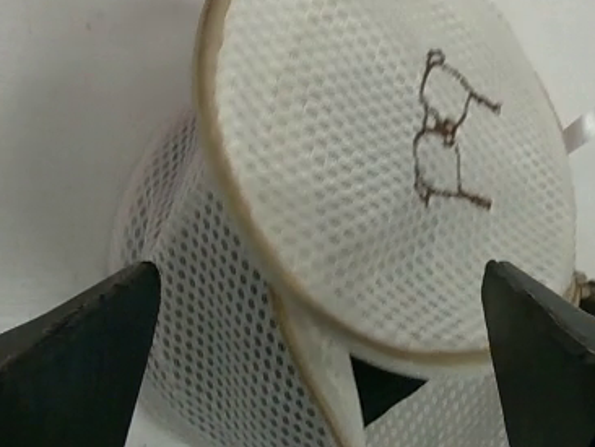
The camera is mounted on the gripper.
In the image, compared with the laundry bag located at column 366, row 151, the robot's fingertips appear lower.
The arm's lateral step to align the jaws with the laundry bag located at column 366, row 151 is 0.9 cm right.
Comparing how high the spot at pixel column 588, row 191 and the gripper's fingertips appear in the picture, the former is higher.
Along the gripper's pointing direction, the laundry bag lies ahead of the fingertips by 4.5 cm.
